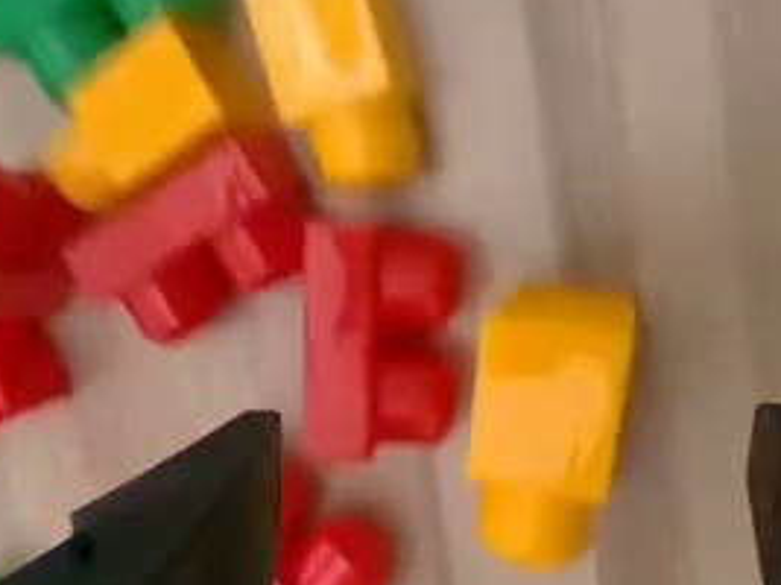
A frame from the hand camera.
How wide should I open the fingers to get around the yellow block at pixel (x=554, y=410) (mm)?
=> 32 millimeters
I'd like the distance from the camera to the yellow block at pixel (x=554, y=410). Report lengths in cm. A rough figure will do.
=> 20 centimeters
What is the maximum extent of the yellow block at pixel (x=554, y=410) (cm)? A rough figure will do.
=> 7 centimeters
